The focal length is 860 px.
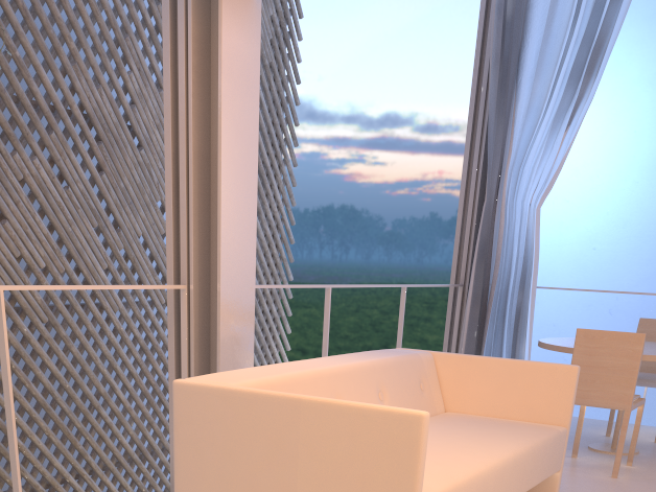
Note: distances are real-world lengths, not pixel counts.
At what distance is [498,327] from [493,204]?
45 centimetres

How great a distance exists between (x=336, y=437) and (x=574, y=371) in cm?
97

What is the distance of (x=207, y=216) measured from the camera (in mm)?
2262

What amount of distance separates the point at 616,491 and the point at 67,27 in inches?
121

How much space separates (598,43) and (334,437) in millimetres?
2582

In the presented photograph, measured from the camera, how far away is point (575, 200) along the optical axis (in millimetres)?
9924

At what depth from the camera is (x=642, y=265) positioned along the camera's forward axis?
31.3 ft

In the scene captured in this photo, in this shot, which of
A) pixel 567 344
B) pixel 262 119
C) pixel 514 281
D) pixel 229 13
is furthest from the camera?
pixel 262 119

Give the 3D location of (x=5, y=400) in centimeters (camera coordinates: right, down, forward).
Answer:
(-63, 27, 172)

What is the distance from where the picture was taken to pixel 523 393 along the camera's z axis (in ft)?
7.44

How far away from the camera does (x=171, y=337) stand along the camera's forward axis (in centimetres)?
224

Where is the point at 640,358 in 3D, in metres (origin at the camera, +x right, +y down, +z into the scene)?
(0.89, 0.30, 2.58)

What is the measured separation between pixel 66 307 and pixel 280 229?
2131 millimetres

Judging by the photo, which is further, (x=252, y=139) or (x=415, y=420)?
(x=252, y=139)

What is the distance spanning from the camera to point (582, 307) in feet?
32.1

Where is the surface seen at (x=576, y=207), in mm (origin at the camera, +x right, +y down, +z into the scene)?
(2517, -332, 9914)

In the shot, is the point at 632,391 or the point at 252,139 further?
the point at 632,391

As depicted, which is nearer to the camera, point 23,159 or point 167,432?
point 23,159

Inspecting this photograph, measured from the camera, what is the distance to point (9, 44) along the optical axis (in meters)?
3.88

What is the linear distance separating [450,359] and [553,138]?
158cm

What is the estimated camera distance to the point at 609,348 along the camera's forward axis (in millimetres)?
2621

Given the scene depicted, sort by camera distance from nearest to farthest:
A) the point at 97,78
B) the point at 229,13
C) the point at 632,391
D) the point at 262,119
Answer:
1. the point at 229,13
2. the point at 632,391
3. the point at 97,78
4. the point at 262,119

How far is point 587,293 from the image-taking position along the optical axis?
9.78m
